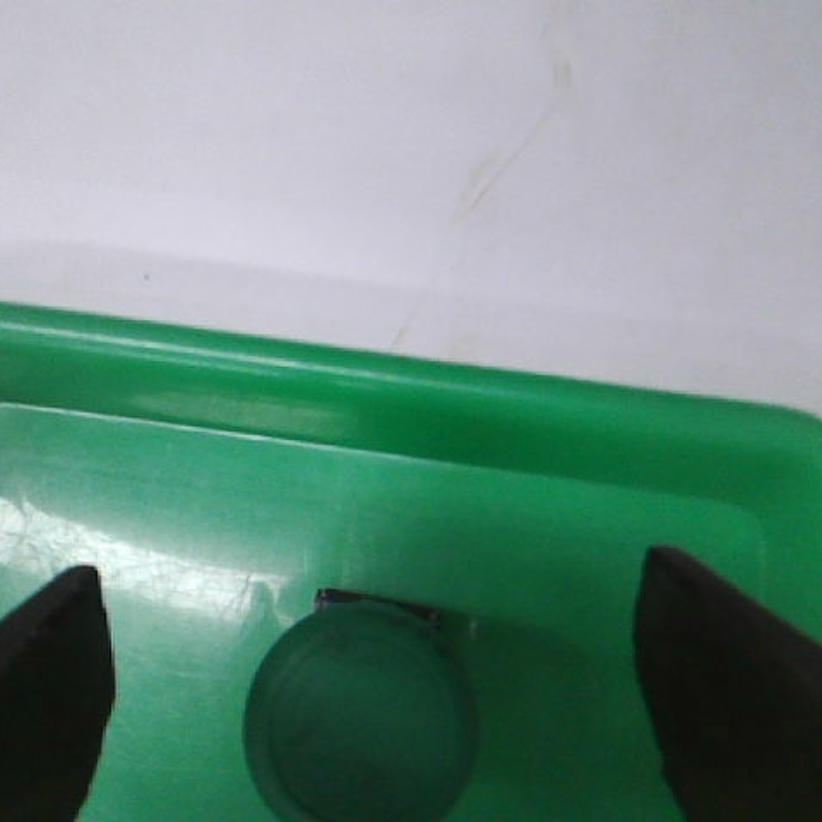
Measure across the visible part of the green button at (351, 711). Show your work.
Actual span ≈ 3.5 cm
Edge pixels: (247, 711), (473, 711)
Span in the image = 473 - 247 = 226 px
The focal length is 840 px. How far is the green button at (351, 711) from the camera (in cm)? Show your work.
Distance from the camera = focal length × actual span / span in the image = 840 × 3.5 / 226 = 13.0 cm
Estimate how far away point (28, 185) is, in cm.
23.3
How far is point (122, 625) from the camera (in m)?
0.210
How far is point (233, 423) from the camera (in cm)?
21.5
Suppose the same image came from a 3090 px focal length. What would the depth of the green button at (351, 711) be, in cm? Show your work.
Distance from the camera = focal length × actual span / span in the image = 3090 × 3.5 / 226 = 47.9 cm
